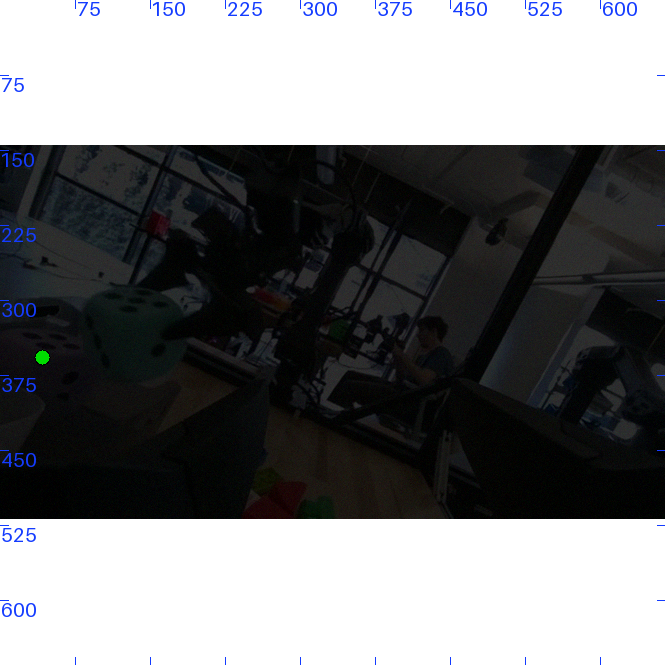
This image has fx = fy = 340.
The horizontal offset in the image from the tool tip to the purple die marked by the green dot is 317 millimeters to the left.
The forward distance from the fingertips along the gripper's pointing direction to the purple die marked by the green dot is 222 millimeters.
